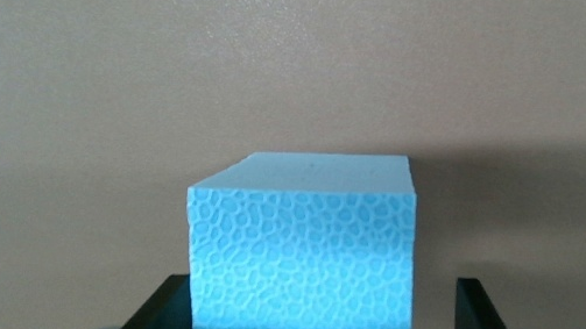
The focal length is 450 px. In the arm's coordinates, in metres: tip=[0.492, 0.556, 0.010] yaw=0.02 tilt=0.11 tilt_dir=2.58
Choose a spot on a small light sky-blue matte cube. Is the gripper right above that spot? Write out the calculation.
Small light sky-blue matte cube: at (303, 279)
Where the gripper would land: (328, 287)
Error right in the picture ≈ 0.002 m
Error up in the picture ≈ 0.024 m
Picture right, in the arm's axes = (cos(yaw), sin(yaw)) = (cos(0.02), sin(0.02)) = (1.000, 0.020)
Picture up, in the arm's axes = (-sin(yaw), cos(yaw)) = (-0.020, 1.000)
Move = error right × picture right + error up × picture up = 0.002 × (1.000, 0.020) + 0.024 × (-0.020, 1.000) = (0.002, 0.024) m
Target = tip + move = (0.492, 0.556) + (0.002, 0.024) = (0.494, 0.580) m
Distance to move = √(0.002² + 0.024²) = 0.024 m
Lined up (within 0.02 m)? 0.024 ≥ 0.02, so no
